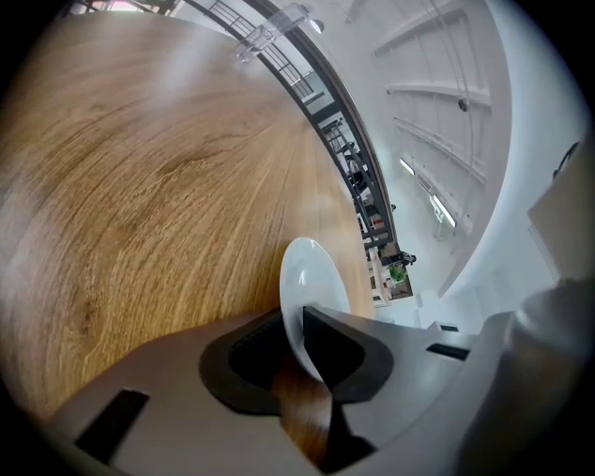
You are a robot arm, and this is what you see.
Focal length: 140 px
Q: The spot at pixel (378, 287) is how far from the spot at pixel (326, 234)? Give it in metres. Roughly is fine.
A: 1.36 metres.
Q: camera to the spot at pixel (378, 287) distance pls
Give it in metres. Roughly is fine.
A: 1.25 metres.
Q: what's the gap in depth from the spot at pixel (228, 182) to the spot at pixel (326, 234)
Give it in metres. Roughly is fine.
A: 0.14 metres.
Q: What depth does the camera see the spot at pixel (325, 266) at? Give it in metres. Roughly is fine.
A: 0.16 metres.
